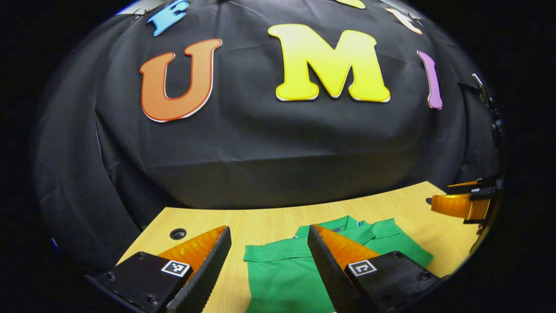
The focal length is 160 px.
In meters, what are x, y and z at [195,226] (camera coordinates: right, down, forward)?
(-0.230, 0.220, 0.366)

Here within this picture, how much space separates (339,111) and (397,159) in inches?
10.05

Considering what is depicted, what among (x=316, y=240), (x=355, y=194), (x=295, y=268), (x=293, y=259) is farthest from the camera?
(x=355, y=194)

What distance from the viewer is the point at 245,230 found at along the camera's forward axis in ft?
1.173

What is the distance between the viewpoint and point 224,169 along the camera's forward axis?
1.354ft

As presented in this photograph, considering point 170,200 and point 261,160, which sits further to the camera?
point 170,200

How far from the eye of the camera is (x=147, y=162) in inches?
15.86

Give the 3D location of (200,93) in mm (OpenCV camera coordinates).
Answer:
(-205, -196, 363)

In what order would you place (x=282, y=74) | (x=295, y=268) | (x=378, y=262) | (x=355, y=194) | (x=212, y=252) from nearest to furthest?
(x=378, y=262) < (x=212, y=252) < (x=295, y=268) < (x=282, y=74) < (x=355, y=194)

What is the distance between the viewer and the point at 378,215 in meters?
0.350

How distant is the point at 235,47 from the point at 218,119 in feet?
0.796

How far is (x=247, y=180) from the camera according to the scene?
16.76 inches

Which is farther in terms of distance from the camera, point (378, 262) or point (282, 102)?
point (282, 102)

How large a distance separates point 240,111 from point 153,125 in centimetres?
28.9

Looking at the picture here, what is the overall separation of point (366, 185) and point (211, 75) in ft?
1.906

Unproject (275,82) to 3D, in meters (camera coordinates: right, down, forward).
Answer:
(-0.004, -0.207, 0.358)

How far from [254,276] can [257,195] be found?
10.36 inches

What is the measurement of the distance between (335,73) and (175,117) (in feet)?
1.486

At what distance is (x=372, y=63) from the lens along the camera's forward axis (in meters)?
0.329

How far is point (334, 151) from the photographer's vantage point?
0.395m

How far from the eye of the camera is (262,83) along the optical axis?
35.9cm

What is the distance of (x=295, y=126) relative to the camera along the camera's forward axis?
1.247 ft

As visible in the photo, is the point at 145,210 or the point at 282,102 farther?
the point at 145,210
